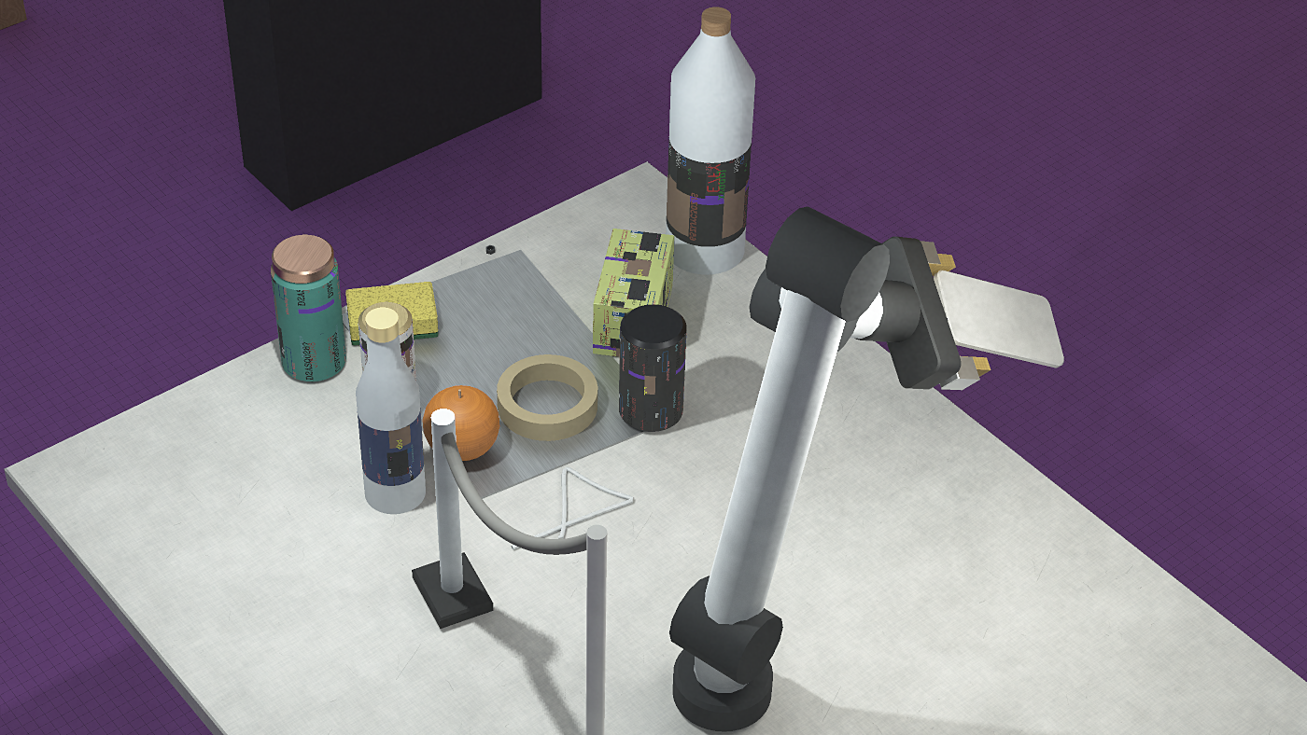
From the look of it, the box at [630, 283] is 2.42 metres from the camera.
A straight line from the bottle at [389, 421] to the surface at [716, 662] would be 0.40 metres long.
The direct distance between the box at [630, 283] and the surface at [703, 192] works out to 0.13 metres.
